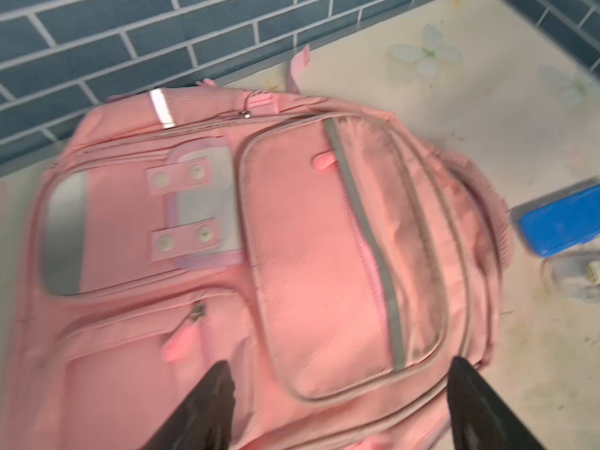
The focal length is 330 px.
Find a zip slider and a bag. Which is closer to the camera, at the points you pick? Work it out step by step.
Zip slider: pixel (178, 344), depth ≈ 26.2 cm
Bag: pixel (253, 229), depth ≈ 32.0 cm
Compare the depths: 26.2 < 32.0
Closer: zip slider
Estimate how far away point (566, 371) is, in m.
0.333
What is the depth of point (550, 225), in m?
0.387
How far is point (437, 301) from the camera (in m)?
0.298
